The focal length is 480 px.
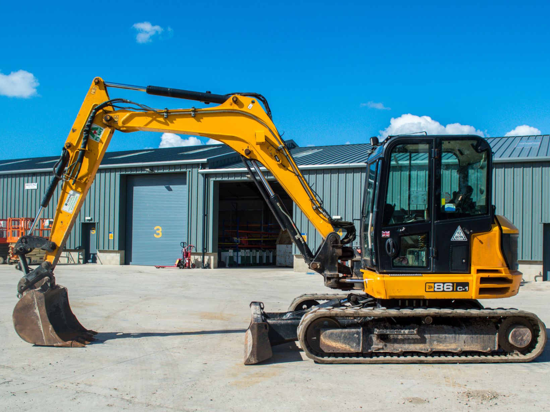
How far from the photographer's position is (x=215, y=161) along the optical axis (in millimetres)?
24760

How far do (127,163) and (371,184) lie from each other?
830 inches

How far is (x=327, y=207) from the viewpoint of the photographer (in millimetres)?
22215

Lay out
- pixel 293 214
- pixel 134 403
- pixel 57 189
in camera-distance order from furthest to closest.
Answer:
pixel 57 189 > pixel 293 214 > pixel 134 403

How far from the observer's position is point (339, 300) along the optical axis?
7781 millimetres

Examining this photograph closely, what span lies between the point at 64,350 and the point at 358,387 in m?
4.47

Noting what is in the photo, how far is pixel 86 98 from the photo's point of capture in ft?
26.2

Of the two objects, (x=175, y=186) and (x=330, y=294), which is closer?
(x=330, y=294)

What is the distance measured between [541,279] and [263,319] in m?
15.3

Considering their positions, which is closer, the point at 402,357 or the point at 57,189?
the point at 402,357

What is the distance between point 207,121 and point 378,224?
3.20m

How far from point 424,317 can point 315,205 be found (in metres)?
2.33

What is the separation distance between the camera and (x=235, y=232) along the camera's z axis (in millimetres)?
28176

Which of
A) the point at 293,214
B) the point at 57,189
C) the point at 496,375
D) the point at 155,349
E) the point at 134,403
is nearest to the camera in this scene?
the point at 134,403

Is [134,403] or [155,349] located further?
[155,349]

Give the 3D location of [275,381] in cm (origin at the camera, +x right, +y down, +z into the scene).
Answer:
(0, 215, 586)

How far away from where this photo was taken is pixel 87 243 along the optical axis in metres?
26.7

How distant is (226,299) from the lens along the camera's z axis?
13.0 m

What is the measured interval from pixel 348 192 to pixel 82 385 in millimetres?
17116

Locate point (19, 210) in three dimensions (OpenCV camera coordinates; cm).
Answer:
(-1512, 29, 2841)

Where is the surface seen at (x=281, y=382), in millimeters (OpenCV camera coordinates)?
(82, 2151, 5832)

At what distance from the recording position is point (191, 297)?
13402 millimetres

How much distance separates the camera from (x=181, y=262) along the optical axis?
2368 centimetres
